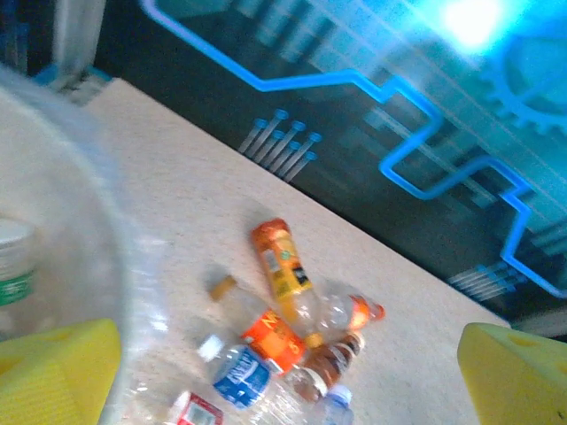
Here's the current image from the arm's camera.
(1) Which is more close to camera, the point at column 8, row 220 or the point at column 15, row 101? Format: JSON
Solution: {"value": "point at column 15, row 101"}
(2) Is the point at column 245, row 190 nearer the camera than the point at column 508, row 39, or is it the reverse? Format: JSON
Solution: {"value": "point at column 508, row 39"}
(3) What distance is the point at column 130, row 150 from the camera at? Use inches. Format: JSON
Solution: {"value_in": 21.5}
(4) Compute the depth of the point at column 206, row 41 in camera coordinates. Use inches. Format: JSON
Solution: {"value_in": 20.9}
